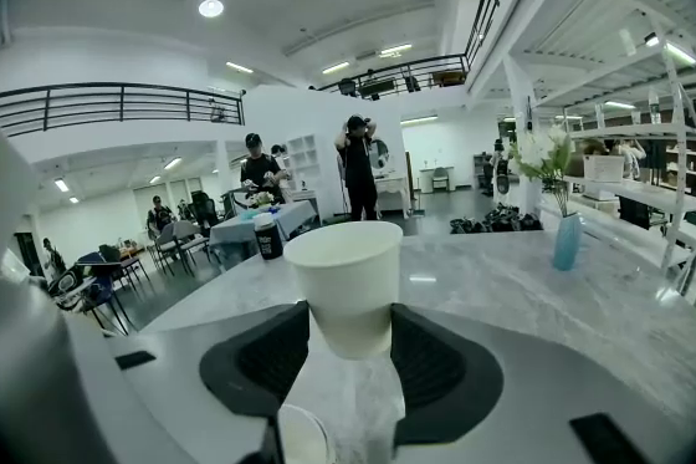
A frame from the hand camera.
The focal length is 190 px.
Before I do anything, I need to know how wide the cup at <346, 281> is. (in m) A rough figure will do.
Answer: Around 0.05 m across.
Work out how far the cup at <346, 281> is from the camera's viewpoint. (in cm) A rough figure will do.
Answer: Close to 8 cm.
